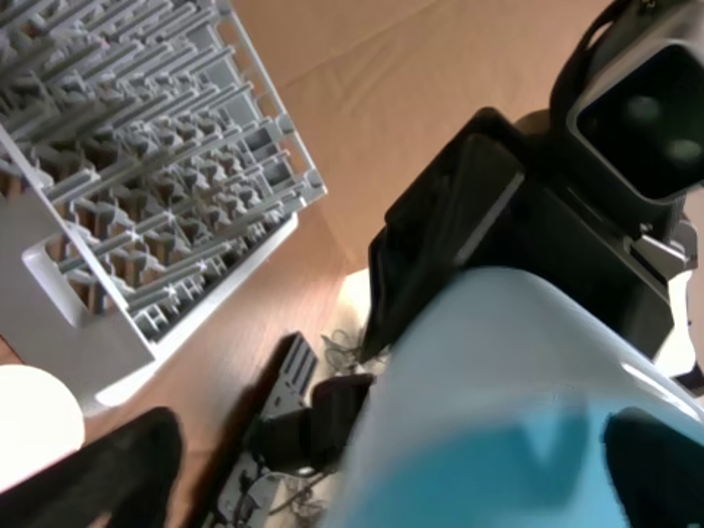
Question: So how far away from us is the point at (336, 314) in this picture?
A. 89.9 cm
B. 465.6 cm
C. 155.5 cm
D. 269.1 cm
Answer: A

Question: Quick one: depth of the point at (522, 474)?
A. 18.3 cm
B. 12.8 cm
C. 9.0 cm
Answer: C

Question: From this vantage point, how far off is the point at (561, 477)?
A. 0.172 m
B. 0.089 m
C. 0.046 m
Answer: B

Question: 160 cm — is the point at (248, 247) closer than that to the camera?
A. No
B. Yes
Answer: B

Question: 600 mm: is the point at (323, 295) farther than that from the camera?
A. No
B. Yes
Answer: B

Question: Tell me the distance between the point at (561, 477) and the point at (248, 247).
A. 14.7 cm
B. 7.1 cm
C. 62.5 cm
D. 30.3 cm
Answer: C

